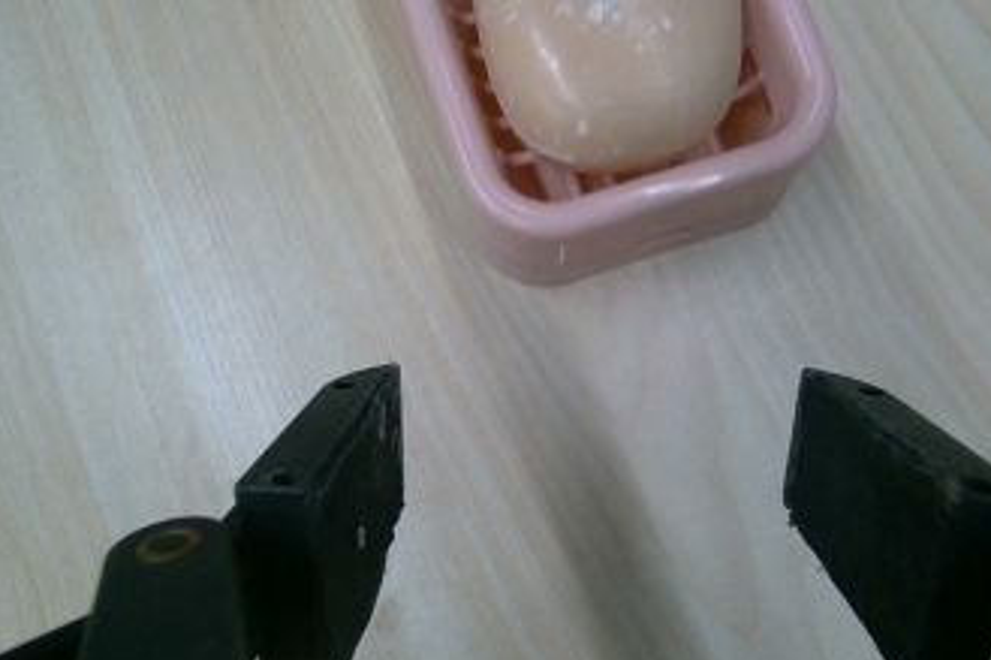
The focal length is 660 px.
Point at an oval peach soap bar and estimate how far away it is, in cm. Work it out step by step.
Pixel: (609, 67)
Endpoints: (492, 85), (736, 85)
Span in pixels = 736 - 492 = 244 px
True span ~ 5.1 cm
Depth = focal length * true span / span in pixels = 660 * 5.1 / 244 = 13.8 cm
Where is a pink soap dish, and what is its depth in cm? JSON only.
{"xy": [567, 224], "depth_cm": 13.6}
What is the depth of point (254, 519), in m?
0.067
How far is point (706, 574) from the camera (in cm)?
15.8
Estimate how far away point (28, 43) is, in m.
0.180
